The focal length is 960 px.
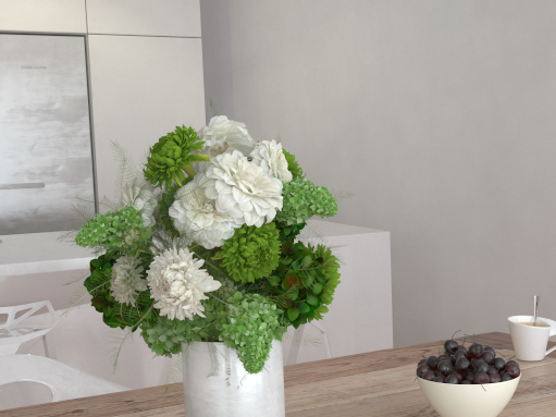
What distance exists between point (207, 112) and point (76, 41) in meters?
1.11

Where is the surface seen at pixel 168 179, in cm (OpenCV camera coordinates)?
(-13, -3, 112)

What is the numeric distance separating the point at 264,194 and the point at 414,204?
309cm

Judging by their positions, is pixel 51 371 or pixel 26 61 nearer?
pixel 51 371

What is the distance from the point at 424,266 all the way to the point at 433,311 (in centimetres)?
20

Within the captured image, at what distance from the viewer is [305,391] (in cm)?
162

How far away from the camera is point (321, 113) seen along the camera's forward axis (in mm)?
4727

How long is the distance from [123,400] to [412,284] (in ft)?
8.87

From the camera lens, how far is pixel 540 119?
351 cm

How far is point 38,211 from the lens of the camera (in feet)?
15.7

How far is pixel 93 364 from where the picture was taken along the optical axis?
3.01 meters

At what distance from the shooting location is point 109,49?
4.96 meters

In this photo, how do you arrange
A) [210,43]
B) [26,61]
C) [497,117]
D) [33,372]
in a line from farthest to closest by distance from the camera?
[210,43] > [26,61] > [497,117] > [33,372]

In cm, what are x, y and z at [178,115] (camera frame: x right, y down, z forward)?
(-52, -49, 516)

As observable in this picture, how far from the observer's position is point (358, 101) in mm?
4459

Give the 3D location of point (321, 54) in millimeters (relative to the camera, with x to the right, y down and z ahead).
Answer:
(208, -731, 4701)

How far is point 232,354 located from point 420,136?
9.93 ft

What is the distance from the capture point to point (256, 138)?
17.4 feet

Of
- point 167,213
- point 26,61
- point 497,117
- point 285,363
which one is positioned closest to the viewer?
point 167,213

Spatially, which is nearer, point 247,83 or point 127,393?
point 127,393

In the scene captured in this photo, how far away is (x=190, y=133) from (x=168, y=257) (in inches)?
6.1

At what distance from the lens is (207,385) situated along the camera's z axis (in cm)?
118
